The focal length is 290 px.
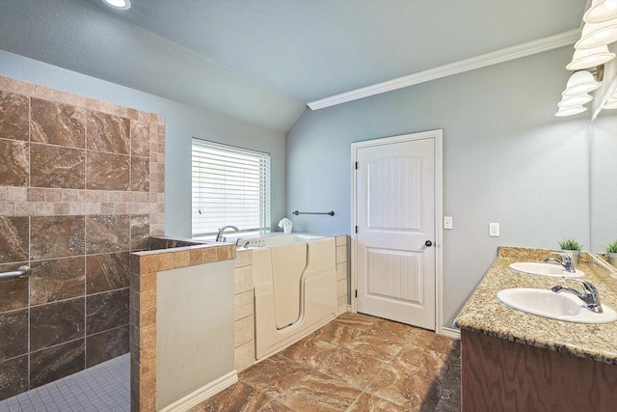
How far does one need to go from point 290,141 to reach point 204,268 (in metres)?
2.53

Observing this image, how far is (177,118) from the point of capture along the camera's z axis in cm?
283

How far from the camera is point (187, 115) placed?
290cm

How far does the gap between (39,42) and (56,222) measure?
4.05 ft

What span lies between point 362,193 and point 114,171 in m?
2.43

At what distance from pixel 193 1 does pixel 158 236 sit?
1890 millimetres

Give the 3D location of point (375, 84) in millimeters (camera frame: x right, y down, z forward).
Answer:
(722, -1309, 3082)

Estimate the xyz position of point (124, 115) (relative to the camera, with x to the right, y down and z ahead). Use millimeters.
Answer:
(-1572, -776, 2447)

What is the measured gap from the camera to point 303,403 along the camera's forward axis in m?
1.83

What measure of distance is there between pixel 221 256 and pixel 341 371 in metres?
1.27

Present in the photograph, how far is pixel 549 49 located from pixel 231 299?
10.4 feet

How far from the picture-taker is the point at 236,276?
2.12 m

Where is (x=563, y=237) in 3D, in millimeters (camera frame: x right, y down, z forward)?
(2015, 251, 2260)

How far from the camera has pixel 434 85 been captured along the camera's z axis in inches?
113

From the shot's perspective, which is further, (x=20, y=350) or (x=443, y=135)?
(x=443, y=135)

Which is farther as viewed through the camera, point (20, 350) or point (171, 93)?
point (171, 93)

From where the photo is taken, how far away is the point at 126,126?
2.46m

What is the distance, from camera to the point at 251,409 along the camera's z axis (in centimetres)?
178

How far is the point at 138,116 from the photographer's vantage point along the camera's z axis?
2533mm

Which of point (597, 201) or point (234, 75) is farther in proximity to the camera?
point (234, 75)

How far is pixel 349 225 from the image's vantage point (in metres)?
3.42

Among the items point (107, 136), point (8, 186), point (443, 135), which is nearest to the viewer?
point (8, 186)

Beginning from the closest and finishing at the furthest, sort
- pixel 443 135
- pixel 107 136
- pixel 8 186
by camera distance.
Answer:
pixel 8 186, pixel 107 136, pixel 443 135
